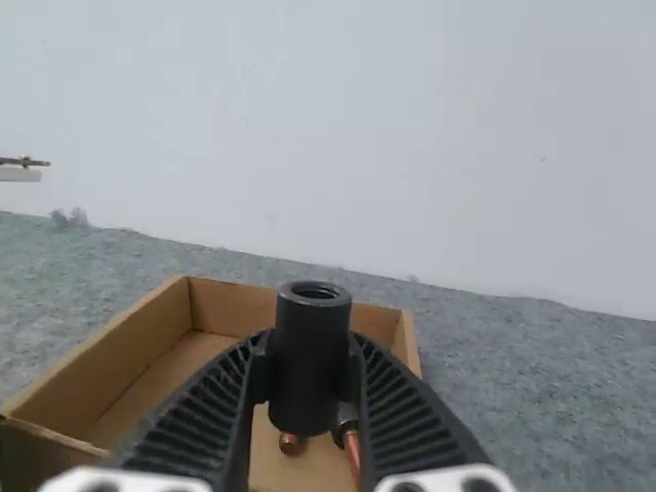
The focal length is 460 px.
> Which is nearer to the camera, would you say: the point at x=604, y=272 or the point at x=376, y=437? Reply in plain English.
The closer one is the point at x=376, y=437.
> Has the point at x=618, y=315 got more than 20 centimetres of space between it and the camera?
Yes.
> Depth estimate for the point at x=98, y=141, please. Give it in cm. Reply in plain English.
Depth: 47.5 centimetres.
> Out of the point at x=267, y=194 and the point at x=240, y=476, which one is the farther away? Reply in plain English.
The point at x=267, y=194 is the more distant one.
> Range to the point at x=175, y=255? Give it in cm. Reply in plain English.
Around 46.2 centimetres.
